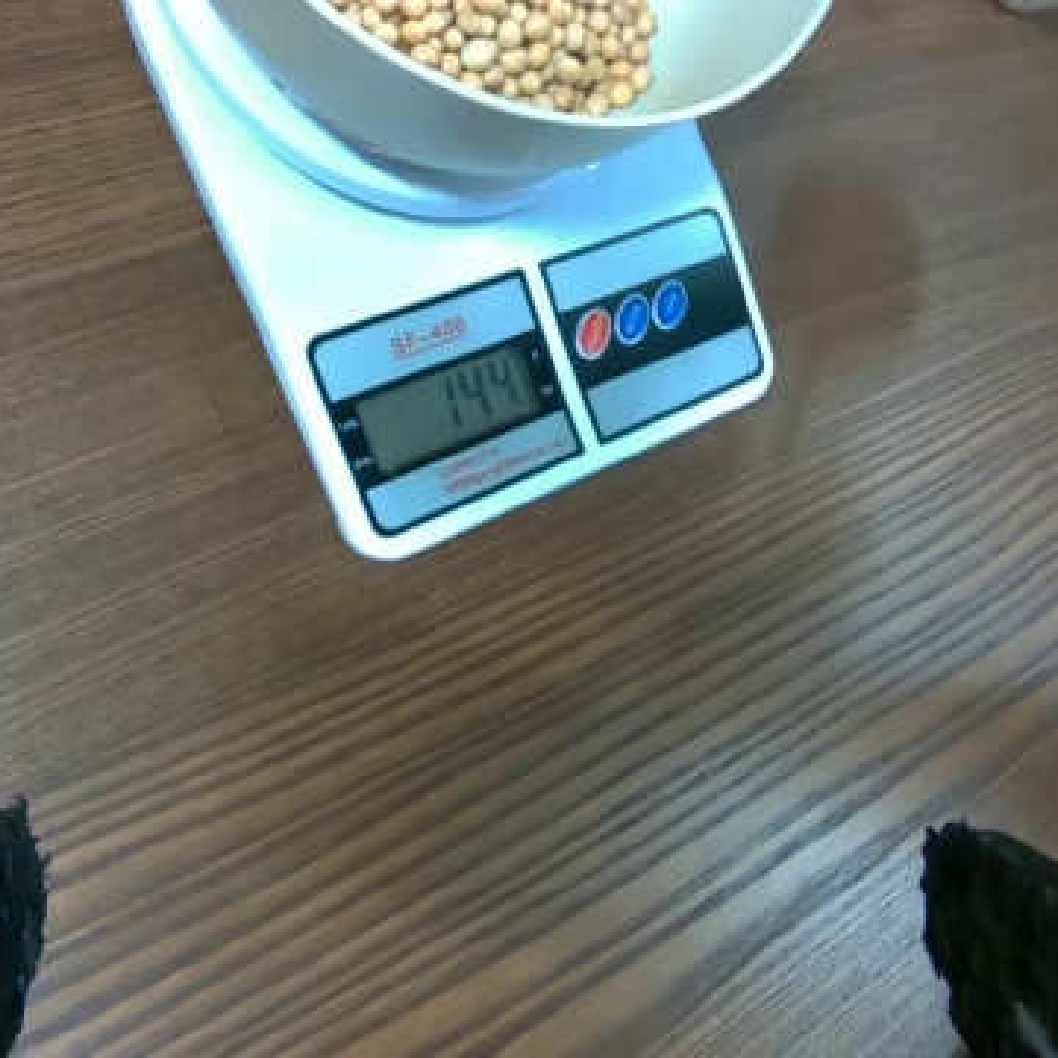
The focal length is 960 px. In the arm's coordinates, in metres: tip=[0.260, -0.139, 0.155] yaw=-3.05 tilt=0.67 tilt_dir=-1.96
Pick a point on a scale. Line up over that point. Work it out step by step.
Scale: at (509, 324)
Where the gripper would land: (279, 734)
Offset right in the image ~ 0.056 m
Offset up in the image ~ 0.112 m
Image right, in the arm's axes = (cos(yaw), sin(yaw)) = (cos(-3.05), sin(-3.05)) = (-0.996, -0.091)
Image up, in the arm's axes = (-sin(yaw), cos(yaw)) = (0.091, -0.996)
Move = offset right * image right + offset up * image up = 0.056 * (-0.996, -0.091) + 0.112 * (0.091, -0.996) = (-0.046, -0.117) m
Target = tip + move = (0.260, -0.139) + (-0.046, -0.117) = (0.214, -0.256) m
Distance to move = sqrt((-0.046)**2 + (-0.117)**2) = 0.126 m
Already lined up (within 0.02 m)? 0.126 >= 0.02, so no
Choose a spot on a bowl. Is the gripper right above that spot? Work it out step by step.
Bowl: at (398, 107)
Where the gripper would land: (279, 734)
Offset right in the image ~ 0.007 m
Offset up in the image ~ 0.130 m
Image right, in the arm's axes = (cos(yaw), sin(yaw)) = (cos(-3.05), sin(-3.05)) = (-0.996, -0.091)
Image up, in the arm's axes = (-sin(yaw), cos(yaw)) = (0.091, -0.996)
Move = offset right * image right + offset up * image up = 0.007 * (-0.996, -0.091) + 0.130 * (0.091, -0.996) = (0.005, -0.130) m
Target = tip + move = (0.260, -0.139) + (0.005, -0.130) = (0.265, -0.269) m
Distance to move = sqrt(0.005**2 + (-0.130)**2) = 0.130 m
Lined up (within 0.02 m)? 0.130 >= 0.02, so no
